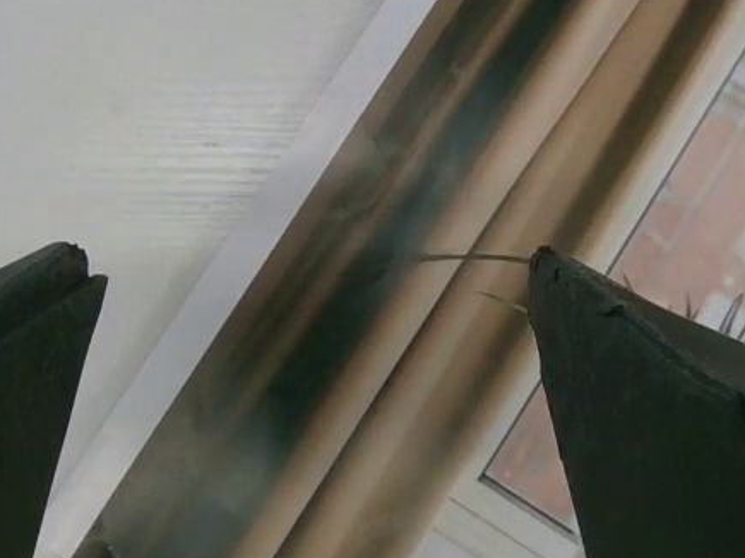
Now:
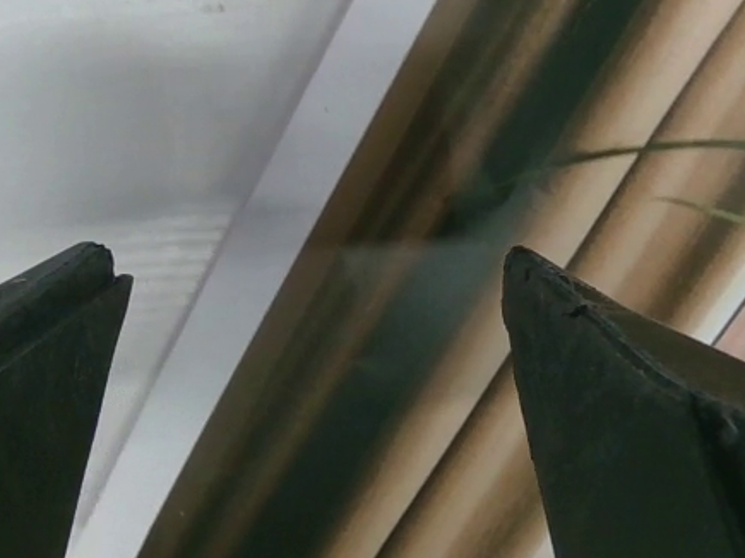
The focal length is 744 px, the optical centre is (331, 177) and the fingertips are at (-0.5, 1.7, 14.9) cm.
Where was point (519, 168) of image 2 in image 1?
[388, 259]
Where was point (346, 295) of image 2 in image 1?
[254, 354]
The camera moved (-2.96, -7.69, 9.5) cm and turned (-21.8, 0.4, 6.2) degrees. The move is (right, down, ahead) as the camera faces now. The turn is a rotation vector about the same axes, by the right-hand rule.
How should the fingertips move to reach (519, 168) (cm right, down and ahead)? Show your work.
Match in image 1: (388, 259)
Lens distortion: small
Corrected for the turn = (388, 259) rotated by (21.8, -0.4, -6.2) degrees = (377, -36)
Shift in y = -36 - 168 = -204 px
Pixels from centre = -36 - 177 = -213 px
Depth = (focal length × move down - pixels from centre × move ahead) / shift = (744 × (-7.69) - (-213) × 9.5) / (-204) = (-5721.36 - (-2023.5)) / (-204) = -3697.86 / (-204) = 18.1 cm
Right of the camera = (x - centre x) × depth / focal length = (519 - 331) × 18.1 / 744 = 4.6 cm
Down from the camera = (y - centre y) × depth / focal length = (168 - 177) × 18.1 / 744 = -0.2 cm
Offset = (right, down, depth) - fingertips = (4.6, -0.2, 18.1) - (-0.5, 1.7, 14.9) = (5.1, -1.9, 3.2) cm
Is that point where the fingertips would close? no
